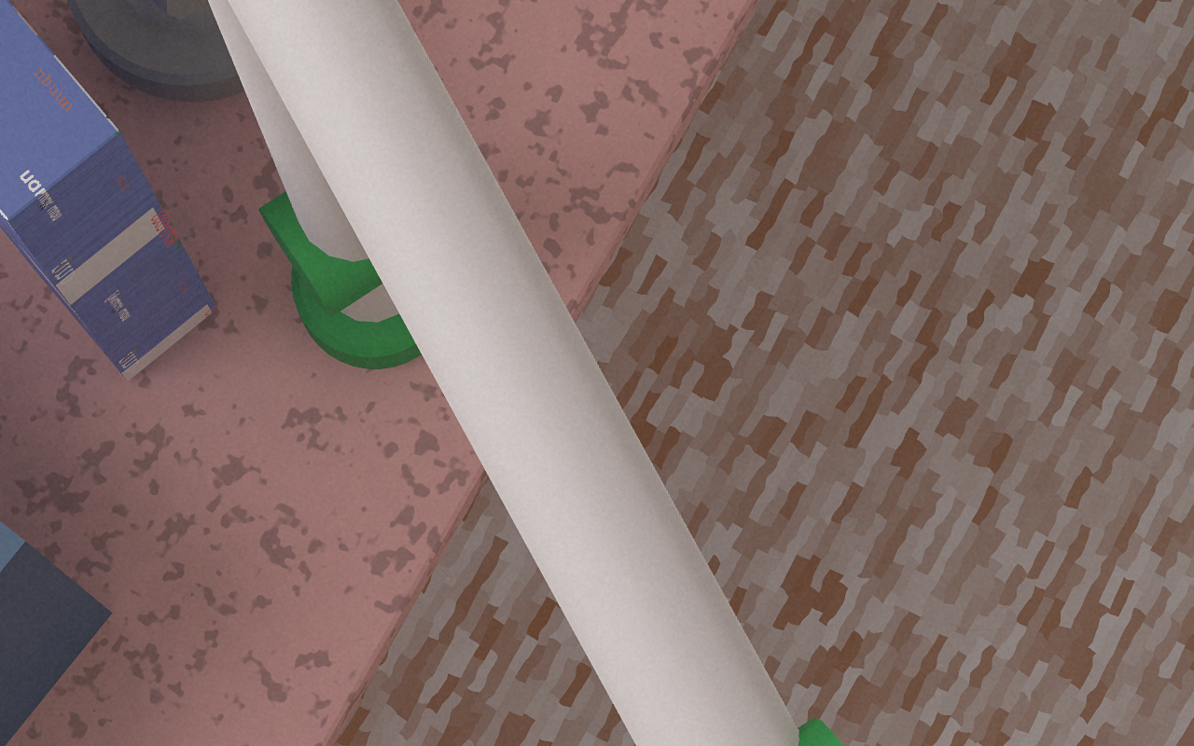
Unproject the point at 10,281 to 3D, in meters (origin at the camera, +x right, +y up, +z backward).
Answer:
(-0.269, 0.042, -1.488)

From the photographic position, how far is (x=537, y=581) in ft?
7.01

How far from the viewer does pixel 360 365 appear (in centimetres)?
146.8

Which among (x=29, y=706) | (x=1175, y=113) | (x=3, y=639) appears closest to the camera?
(x=3, y=639)

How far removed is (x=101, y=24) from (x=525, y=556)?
0.74 metres

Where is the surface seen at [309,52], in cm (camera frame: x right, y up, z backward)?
(-8.0, 8.9, -90.6)

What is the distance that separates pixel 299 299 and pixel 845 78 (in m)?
0.83

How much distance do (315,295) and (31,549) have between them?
0.568ft

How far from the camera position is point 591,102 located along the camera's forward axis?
150.3 cm

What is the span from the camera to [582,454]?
901mm

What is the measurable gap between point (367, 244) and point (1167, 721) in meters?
1.30

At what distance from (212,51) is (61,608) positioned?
0.27m

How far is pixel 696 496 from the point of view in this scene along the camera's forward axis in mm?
2149

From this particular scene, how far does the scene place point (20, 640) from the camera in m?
1.34

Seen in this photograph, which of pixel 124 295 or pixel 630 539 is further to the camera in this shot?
pixel 124 295

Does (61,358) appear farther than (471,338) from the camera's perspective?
Yes

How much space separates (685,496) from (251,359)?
708 mm

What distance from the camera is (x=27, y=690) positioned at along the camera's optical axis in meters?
1.41

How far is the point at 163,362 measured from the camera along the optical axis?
1.48m

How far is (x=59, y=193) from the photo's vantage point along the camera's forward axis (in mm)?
1199

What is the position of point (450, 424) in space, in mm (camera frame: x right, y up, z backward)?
(-67, -24, -1474)

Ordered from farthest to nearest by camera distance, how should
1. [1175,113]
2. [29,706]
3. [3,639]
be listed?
[1175,113], [29,706], [3,639]
